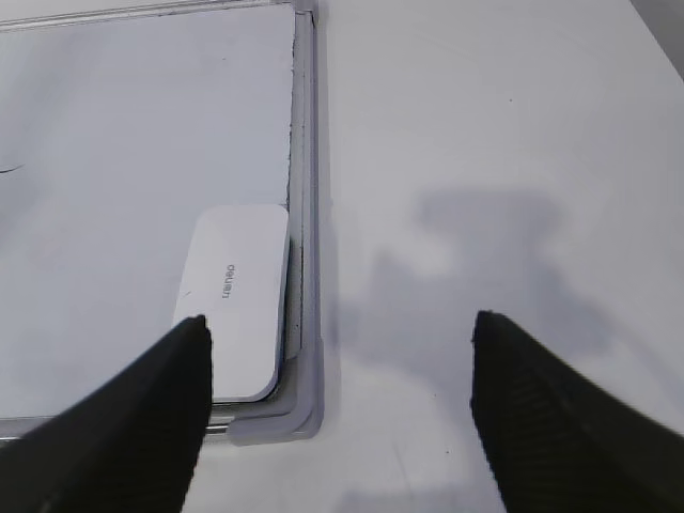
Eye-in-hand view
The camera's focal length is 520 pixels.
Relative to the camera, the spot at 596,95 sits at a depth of 43.4 cm.
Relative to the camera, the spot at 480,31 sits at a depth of 49.3 cm.
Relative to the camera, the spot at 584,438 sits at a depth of 7.3 cm.
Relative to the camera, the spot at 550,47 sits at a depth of 47.3 cm.
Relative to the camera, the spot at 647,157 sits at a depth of 39.2 cm.
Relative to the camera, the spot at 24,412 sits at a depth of 30.0 cm.
